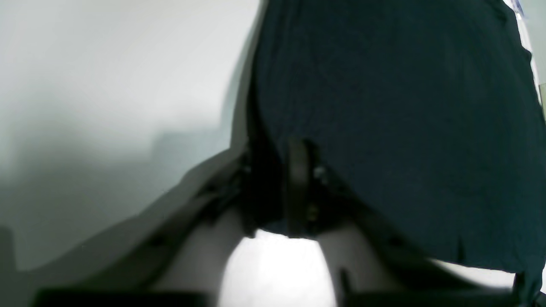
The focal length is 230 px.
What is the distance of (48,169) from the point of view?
90 millimetres

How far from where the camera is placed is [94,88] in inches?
3.87

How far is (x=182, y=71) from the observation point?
0.373 feet

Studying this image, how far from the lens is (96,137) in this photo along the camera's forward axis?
0.097 meters

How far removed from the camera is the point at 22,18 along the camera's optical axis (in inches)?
3.43

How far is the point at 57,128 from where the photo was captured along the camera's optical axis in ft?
0.302

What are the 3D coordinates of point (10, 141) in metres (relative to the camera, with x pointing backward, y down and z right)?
(-0.084, -0.005, -0.100)

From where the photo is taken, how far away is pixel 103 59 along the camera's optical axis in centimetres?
10.0

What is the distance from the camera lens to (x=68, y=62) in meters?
0.095

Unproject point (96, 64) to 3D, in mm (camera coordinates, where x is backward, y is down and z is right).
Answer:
(-99, -39, -78)
